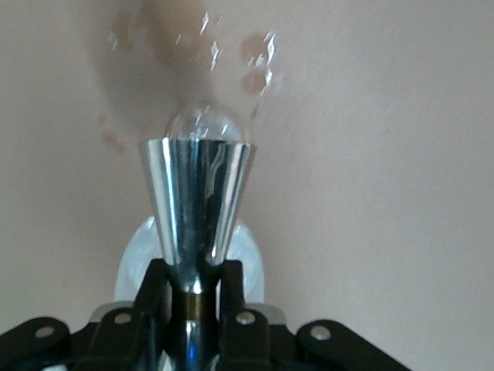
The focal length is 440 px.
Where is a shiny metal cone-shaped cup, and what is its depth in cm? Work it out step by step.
Position in the image: (197, 176)
Opposite edges: (187, 293), (198, 140)
Apparent size = sqrt((198 - 187)**2 + (293 - 140)**2) = 153 px
Actual size ~ 5.0 cm
Depth = focal length * actual size / apparent size = 440 * 5.0 / 153 = 14.4 cm
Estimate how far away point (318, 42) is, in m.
0.312
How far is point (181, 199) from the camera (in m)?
0.137
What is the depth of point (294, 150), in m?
0.356
